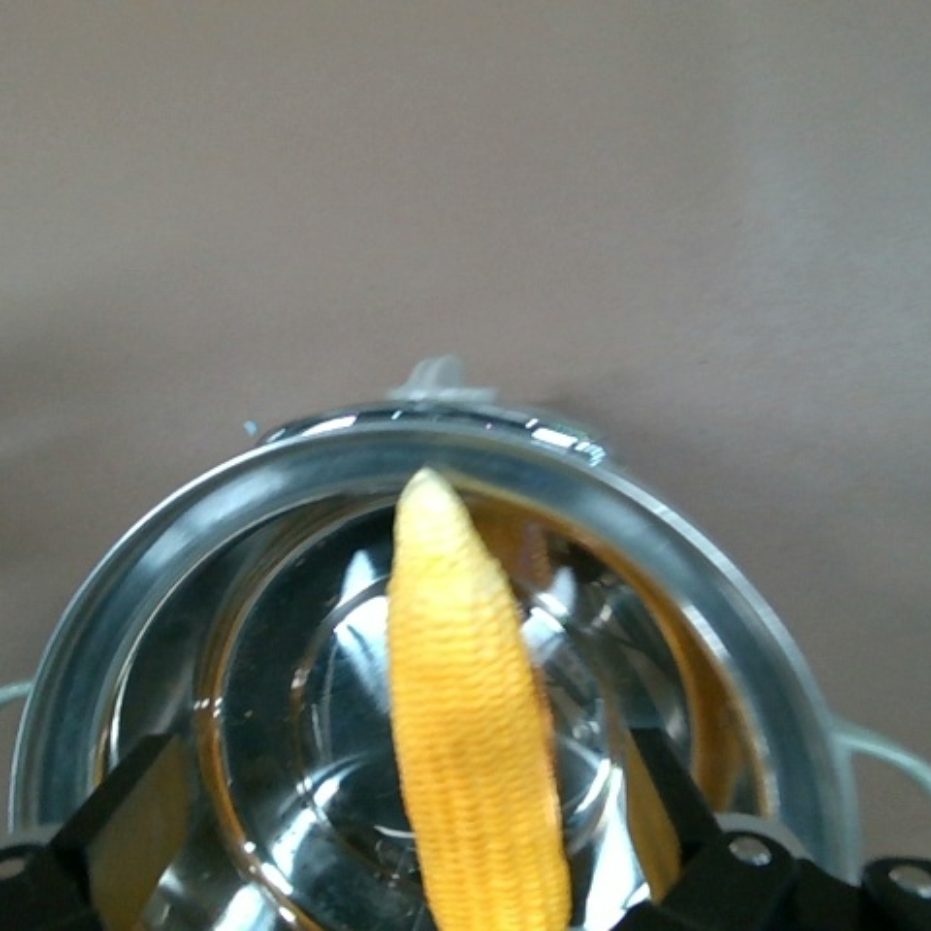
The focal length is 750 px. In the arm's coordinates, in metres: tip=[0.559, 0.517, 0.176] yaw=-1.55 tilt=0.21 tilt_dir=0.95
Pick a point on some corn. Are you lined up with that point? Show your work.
Corn: at (476, 718)
Spot straight below the gripper: (446, 684)
Gap right in the picture ≈ 0.008 m
Gap up in the picture ≈ -0.010 m
Picture right, in the arm's axes = (cos(yaw), sin(yaw)) = (cos(-1.55), sin(-1.55)) = (0.021, -1.000)
Picture up, in the arm's axes = (-sin(yaw), cos(yaw)) = (1.000, 0.021)
Move = gap right * picture right + gap up * picture up = 0.008 * (0.021, -1.000) + (-0.010) * (1.000, 0.021) = (-0.010, -0.008) m
New position = tip + move = (0.559, 0.517) + (-0.010, -0.008) = (0.549, 0.509) m
Length of the move = sqrt((-0.010)^2 + (-0.008)^2) = 0.013 m
Lined up (within 0.02 m)? 0.013 < 0.02, so yes
